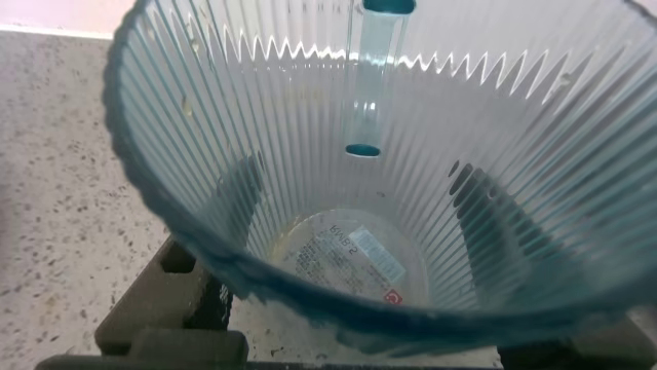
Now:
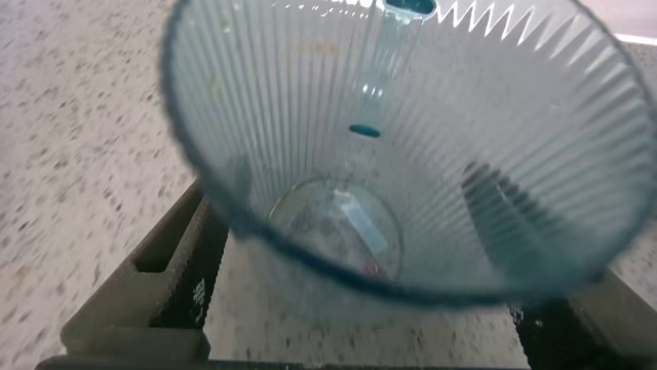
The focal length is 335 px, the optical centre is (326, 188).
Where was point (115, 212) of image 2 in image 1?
[128, 247]
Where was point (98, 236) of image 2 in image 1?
[113, 269]
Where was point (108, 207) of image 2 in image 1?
[122, 243]
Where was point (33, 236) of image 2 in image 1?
[60, 270]
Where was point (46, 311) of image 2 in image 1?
[72, 333]
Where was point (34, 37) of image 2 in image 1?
[59, 100]
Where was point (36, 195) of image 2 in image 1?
[62, 235]
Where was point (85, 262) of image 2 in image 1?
[103, 291]
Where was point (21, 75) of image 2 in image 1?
[48, 133]
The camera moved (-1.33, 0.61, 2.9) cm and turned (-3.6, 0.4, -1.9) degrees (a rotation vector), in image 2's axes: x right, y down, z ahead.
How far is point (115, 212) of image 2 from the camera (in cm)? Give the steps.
In image 1: (128, 247)
Lens distortion: small
Without the rotation = (128, 247) rotated by (3.6, -0.4, 1.9) degrees = (125, 219)
Shift in x = 125 − 115 = 10 px
Pixels from centre = 125 − 326 = -201 px
Depth = (focal length × move right − pixels from centre × move ahead) / shift = (335 × (-1.33) − (-201) × 2.9) / 10 = (-445.55 − (-582.9)) / 10 = 137.35 / 10 = 13.7 cm
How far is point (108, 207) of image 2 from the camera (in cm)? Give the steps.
In image 1: (122, 243)
Lens distortion: small
Without the rotation = (122, 243) rotated by (3.6, -0.4, 1.9) degrees = (119, 215)
Shift in x = 119 − 108 = 11 px
Pixels from centre = 119 − 326 = -207 px
Depth = (focal length × move right − pixels from centre × move ahead) / shift = (335 × (-1.33) − (-207) × 2.9) / 11 = (-445.55 − (-600.3)) / 11 = 154.75 / 11 = 14.1 cm
